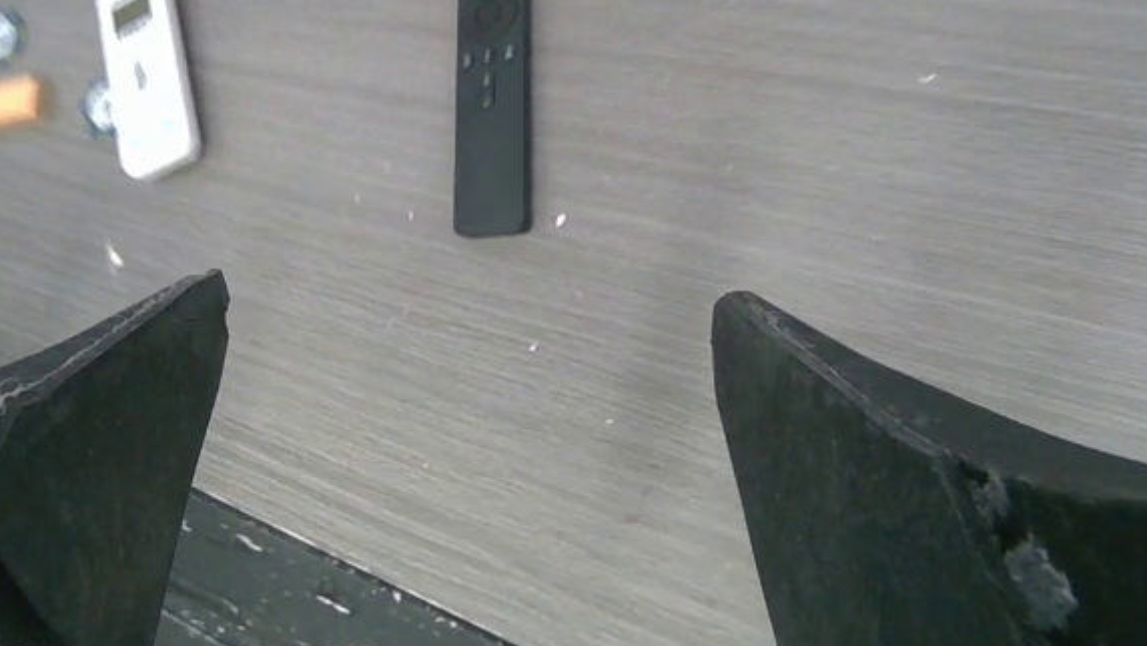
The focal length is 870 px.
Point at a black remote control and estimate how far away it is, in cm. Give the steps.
Location: (492, 85)
Opposite edges: (456, 93), (528, 93)
Size in pixels = 528 − 456 = 72 px
Physical size ≈ 3.8 cm
Distance = focal length × physical size ÷ size in pixels = 870 × 3.8 ÷ 72 = 45.9 cm
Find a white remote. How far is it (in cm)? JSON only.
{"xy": [155, 119], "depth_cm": 50.0}
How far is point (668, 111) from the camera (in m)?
0.41
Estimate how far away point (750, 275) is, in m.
0.38
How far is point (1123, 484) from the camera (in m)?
0.07
